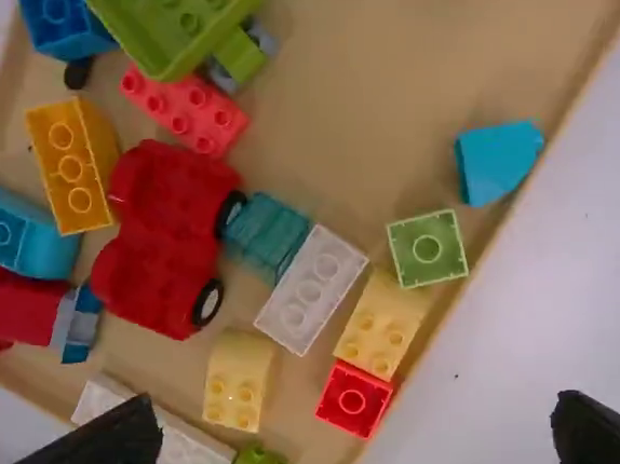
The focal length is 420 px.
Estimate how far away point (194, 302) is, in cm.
21.2
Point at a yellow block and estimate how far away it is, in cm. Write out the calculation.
Position in the image: (72, 137)
Opposite edges: (63, 101), (98, 228)
Size in the image = √((98 - 63)² + (228 - 101)²) = 132 px
True size ≈ 6.5 cm
Distance from the camera = focal length × true size / size in the image = 420 × 6.5 / 132 = 20.7 cm
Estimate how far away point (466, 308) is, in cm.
22.3
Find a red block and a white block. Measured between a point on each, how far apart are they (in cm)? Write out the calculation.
Red block: at (356, 398), depth ≈ 21.5 cm
White block: at (327, 264), depth ≈ 21.6 cm
Gap across the image ≈ 7.0 cm
Depth gap = 21.6 - 21.5 = 0.1 cm
Total distance = √(gap across the image² + depth gap²) = √(7.0² + 0.1²) = 7.0 cm
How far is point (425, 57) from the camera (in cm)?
20.2
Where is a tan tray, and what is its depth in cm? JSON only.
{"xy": [359, 108], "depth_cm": 21.0}
